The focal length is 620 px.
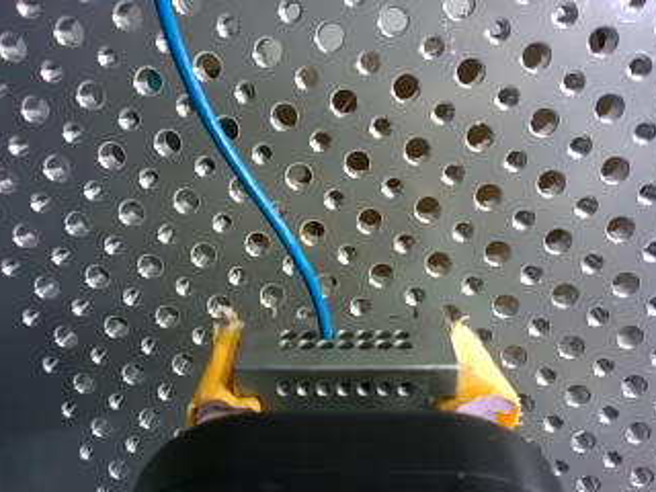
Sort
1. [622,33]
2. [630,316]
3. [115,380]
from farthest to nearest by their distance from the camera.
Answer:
[115,380] > [630,316] > [622,33]

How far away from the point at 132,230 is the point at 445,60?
0.120 metres

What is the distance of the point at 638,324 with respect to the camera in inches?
8.49

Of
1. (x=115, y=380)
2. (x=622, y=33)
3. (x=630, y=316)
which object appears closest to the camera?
(x=622, y=33)

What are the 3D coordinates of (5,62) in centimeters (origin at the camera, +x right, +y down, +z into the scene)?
(-10.4, -5.9, 20.4)

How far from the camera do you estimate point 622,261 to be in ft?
0.685

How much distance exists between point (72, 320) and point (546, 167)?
17.7 centimetres

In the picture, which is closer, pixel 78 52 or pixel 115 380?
pixel 78 52

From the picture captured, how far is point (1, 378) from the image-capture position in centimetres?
24.0

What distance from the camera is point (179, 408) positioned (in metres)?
0.239

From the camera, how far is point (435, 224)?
0.688 ft

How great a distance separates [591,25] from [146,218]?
0.512 feet

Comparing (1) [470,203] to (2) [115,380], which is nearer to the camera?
(1) [470,203]

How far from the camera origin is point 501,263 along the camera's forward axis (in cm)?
21.3

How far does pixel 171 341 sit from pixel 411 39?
0.444ft

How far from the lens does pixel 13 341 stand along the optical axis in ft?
0.770

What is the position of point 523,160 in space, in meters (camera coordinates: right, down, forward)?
(0.064, -0.028, 0.202)

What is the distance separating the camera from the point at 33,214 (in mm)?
219

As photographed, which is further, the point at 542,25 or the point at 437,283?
the point at 437,283

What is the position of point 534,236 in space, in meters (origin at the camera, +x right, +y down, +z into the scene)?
(0.070, -0.003, 0.209)

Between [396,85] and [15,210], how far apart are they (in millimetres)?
138

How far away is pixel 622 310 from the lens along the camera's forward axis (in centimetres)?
21.5

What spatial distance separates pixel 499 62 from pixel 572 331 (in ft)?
0.317
